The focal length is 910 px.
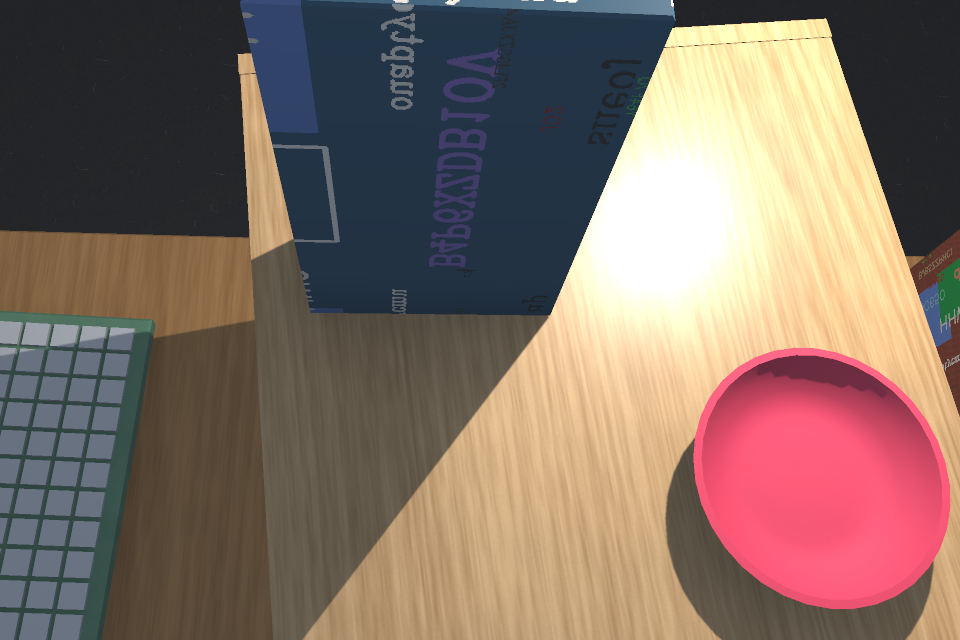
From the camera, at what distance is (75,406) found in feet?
2.004

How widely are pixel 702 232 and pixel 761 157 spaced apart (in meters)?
0.048

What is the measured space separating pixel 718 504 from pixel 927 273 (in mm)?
414

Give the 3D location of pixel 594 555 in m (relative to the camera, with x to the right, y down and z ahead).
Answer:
(0.041, 0.085, 0.329)

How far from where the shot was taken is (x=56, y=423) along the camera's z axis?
606 mm

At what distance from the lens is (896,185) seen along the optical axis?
1.570 meters

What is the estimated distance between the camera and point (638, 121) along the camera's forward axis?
40.0 centimetres

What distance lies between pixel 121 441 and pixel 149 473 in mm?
29

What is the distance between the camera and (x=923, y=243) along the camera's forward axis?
5.027 ft

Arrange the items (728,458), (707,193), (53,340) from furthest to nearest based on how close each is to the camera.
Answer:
(53,340)
(707,193)
(728,458)

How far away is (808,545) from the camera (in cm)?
33.3

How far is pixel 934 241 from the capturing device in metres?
1.536

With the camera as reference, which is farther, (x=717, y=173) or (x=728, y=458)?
(x=717, y=173)

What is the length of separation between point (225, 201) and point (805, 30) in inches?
45.86

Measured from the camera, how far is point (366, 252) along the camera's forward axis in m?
0.304

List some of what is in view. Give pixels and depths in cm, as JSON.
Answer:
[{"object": "box", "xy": [447, 141], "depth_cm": 24.3}]

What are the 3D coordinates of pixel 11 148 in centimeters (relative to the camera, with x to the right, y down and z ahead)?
(-74.5, -27.3, 145.0)

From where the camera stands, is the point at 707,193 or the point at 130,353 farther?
the point at 130,353
